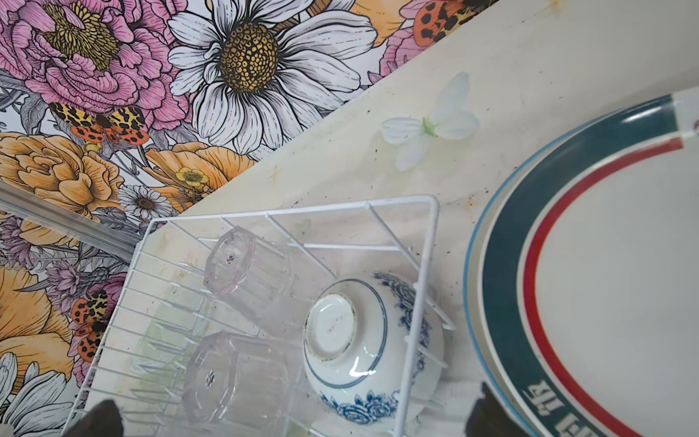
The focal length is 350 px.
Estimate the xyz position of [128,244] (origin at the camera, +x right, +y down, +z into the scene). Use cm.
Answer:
(-58.3, 6.5, 84.1)

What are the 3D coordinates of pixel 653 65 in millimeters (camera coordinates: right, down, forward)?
(211, -102, 290)

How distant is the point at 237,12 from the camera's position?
1.353ft

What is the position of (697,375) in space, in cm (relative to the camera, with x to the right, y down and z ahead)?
(16.1, 6.9, 19.5)

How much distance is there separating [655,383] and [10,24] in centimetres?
70.4

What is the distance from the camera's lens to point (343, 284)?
0.906 feet

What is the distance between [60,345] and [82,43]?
60.7cm

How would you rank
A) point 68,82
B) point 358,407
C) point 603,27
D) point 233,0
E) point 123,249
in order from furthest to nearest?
point 123,249
point 68,82
point 233,0
point 603,27
point 358,407

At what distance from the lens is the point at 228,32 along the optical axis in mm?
432

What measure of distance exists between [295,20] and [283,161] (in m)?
0.191

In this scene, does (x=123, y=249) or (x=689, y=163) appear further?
(x=123, y=249)

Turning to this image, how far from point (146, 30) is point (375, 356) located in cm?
45.9

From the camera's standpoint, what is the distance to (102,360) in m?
0.668

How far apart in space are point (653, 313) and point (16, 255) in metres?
0.979

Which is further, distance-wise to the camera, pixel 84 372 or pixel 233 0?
pixel 84 372

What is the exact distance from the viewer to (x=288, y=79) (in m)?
0.492

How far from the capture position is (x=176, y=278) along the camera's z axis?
60.7cm

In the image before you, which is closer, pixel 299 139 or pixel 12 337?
pixel 299 139

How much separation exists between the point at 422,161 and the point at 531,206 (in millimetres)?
144

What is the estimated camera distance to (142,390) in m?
0.526

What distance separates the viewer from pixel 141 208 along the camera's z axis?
74.2 cm

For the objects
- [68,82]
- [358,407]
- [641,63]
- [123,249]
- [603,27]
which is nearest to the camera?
[358,407]

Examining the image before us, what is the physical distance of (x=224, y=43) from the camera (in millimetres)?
441
